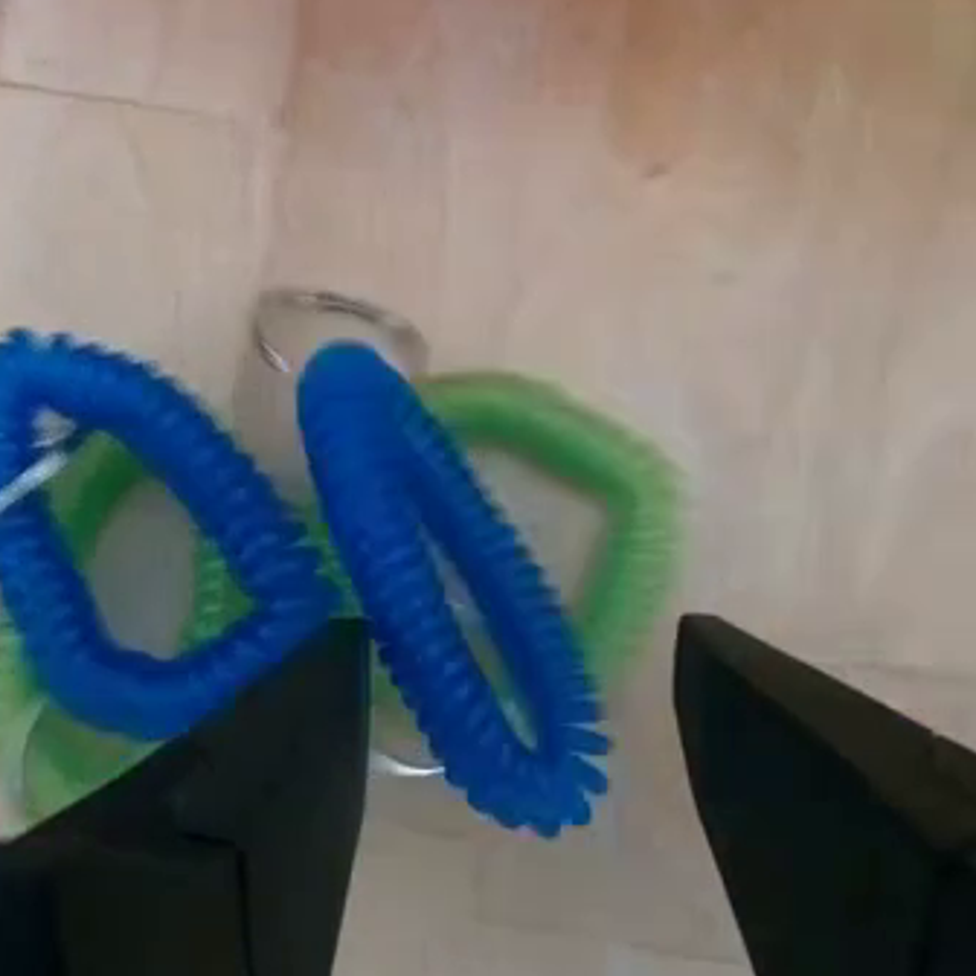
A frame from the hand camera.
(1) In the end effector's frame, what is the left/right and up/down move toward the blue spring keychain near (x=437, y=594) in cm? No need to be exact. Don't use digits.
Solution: Left: one centimetre, up: zero centimetres.
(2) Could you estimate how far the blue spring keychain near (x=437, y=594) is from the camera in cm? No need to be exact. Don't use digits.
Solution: Eleven centimetres.
